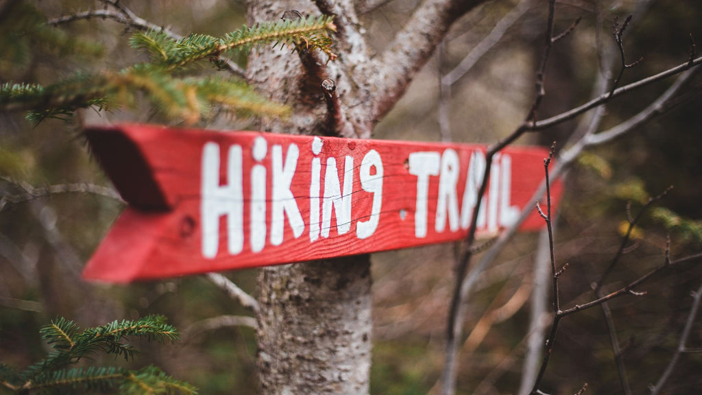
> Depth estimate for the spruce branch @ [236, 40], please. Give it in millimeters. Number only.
453
